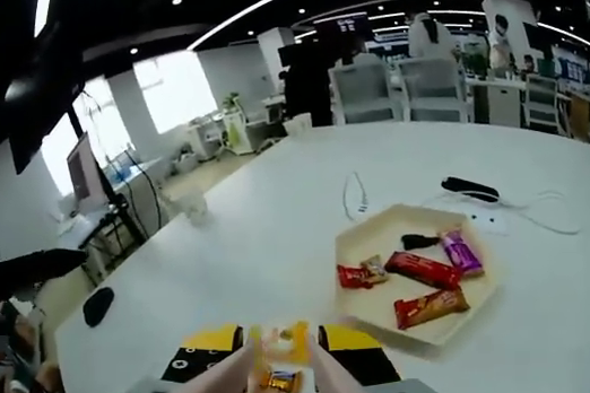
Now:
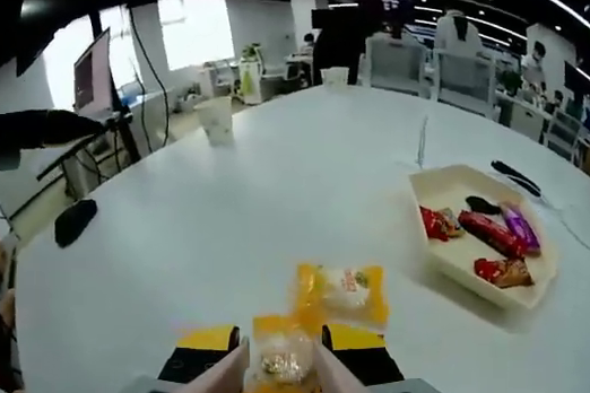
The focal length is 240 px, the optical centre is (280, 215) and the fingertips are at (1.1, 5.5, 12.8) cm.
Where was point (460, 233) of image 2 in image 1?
[386, 277]
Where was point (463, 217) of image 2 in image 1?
[391, 261]
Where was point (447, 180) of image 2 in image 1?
[380, 224]
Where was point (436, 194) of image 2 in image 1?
[369, 243]
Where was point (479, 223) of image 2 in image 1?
[405, 264]
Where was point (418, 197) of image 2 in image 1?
[340, 256]
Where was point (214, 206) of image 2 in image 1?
[195, 285]
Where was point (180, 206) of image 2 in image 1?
[172, 288]
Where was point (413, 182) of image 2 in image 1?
[337, 243]
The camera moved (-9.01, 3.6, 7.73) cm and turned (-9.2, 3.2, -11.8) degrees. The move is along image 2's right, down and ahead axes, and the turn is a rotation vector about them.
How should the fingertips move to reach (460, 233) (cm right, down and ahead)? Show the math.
In image 1: (386, 277)
Lens distortion: too large to triangulate
Depth: about 19.6 cm
Right of the camera: about 18.6 cm
Down from the camera: about 1.8 cm
Offset = (right, down, depth) - fingertips = (18.6, 1.8, 19.6) - (1.1, 5.5, 12.8) = (17.5, -3.7, 6.8) cm
Would the fingertips close on that exact spot? no
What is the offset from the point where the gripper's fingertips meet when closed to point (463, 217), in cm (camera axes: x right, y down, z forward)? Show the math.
In image 1: (391, 261)
Lens distortion: too large to triangulate
Depth: about 20.6 cm
Right of the camera: about 20.1 cm
Down from the camera: about 0.2 cm
Offset = (right, down, depth) - fingertips = (20.1, 0.2, 20.6) - (1.1, 5.5, 12.8) = (19.0, -5.3, 7.8) cm
Would the fingertips close on that exact spot? no
